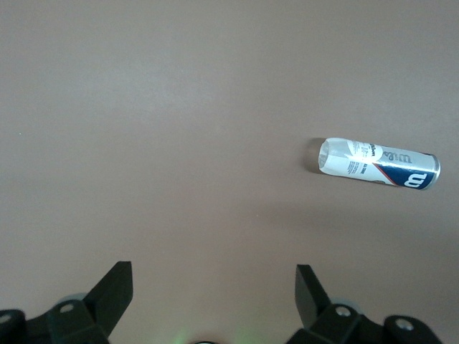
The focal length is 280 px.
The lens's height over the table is 601 millimetres.
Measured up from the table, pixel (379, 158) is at 69 millimetres.
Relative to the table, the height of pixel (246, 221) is 0 millimetres.
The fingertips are 451 millimetres off the table.
